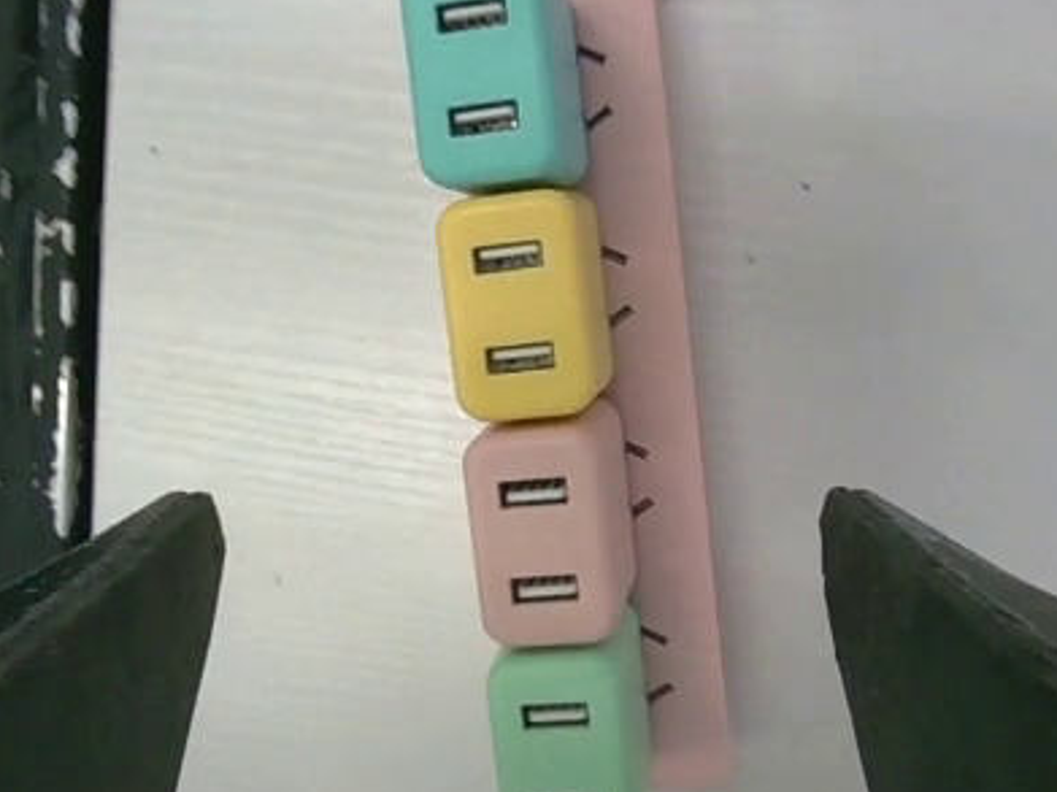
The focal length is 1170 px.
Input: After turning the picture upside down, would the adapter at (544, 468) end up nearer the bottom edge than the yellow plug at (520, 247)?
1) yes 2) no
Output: 2
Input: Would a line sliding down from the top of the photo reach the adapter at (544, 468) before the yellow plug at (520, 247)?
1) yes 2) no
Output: 2
